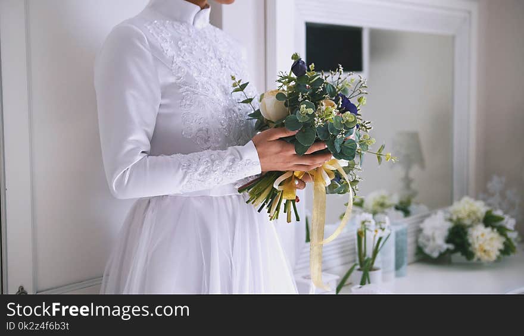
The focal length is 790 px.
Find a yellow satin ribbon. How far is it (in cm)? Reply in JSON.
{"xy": [317, 211], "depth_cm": 160.3}
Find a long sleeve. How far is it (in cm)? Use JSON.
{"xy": [139, 124], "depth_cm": 148.8}
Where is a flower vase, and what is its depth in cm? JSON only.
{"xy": [372, 276], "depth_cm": 217.2}
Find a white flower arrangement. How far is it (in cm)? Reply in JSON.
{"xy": [468, 232], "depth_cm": 238.4}
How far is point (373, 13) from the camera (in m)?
2.326
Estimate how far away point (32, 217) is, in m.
1.641
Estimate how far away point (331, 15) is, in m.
2.199
